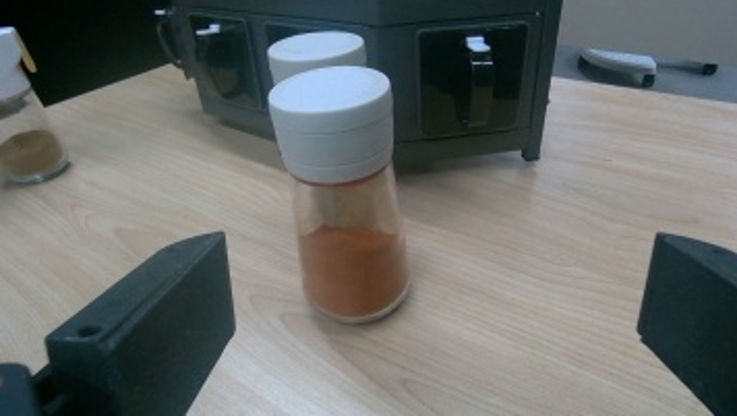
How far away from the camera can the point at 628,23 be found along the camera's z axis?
4.902 feet

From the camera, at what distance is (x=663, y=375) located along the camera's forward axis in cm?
23.9

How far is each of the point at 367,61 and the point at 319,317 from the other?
0.21 m

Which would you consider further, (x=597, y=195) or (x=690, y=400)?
(x=597, y=195)

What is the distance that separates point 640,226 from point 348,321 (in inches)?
9.56

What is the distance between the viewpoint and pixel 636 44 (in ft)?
4.97

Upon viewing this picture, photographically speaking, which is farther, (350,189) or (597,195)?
(597,195)

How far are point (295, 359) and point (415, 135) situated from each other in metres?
0.22

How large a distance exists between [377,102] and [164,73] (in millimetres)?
676

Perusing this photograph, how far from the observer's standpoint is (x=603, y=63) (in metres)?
2.05

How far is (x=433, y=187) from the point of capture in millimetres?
420

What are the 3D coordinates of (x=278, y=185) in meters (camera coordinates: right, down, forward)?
(-0.088, -0.022, 0.450)

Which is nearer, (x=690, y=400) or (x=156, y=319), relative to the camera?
(x=156, y=319)

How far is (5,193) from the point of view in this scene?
1.579 ft

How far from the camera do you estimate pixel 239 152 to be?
1.691ft

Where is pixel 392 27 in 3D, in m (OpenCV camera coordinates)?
(0.019, -0.138, 0.349)

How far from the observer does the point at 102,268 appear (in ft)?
1.21
